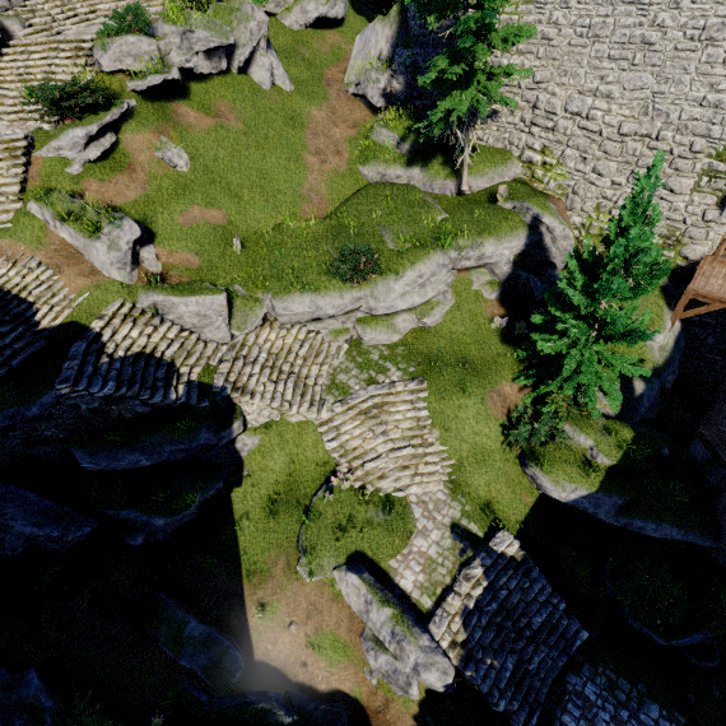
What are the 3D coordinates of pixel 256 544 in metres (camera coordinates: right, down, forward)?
(-3.66, 6.32, 14.08)

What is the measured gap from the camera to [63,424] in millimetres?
12888

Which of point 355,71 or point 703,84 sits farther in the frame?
point 355,71

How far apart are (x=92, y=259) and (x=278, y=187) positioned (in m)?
7.96

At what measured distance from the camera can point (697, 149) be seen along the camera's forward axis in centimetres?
1439

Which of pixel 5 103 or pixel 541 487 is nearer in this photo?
pixel 541 487

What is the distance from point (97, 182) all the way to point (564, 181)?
60.7 ft

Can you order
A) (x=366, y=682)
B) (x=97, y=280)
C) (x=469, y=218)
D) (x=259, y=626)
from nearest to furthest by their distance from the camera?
(x=366, y=682) → (x=259, y=626) → (x=97, y=280) → (x=469, y=218)

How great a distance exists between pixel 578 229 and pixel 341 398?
42.7 ft

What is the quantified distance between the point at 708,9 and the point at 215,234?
17.9 metres

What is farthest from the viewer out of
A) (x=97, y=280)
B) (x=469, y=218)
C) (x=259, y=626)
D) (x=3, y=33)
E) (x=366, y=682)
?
(x=3, y=33)

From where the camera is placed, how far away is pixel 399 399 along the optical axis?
14867 millimetres

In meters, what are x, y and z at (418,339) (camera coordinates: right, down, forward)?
(2.26, -0.92, 16.31)

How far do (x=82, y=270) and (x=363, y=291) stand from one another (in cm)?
970

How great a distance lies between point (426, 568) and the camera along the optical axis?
1250 cm

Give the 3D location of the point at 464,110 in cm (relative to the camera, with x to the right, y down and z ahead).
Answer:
(348, -858, 1408)

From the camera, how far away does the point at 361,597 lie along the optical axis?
460 inches

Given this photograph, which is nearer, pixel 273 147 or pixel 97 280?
pixel 97 280

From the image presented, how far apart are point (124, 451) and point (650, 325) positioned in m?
19.5

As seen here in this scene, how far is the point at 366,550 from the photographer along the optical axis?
12.9m

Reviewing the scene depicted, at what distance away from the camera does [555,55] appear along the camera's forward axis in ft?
51.5

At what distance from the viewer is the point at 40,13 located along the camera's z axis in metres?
18.7

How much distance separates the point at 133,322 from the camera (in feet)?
47.2
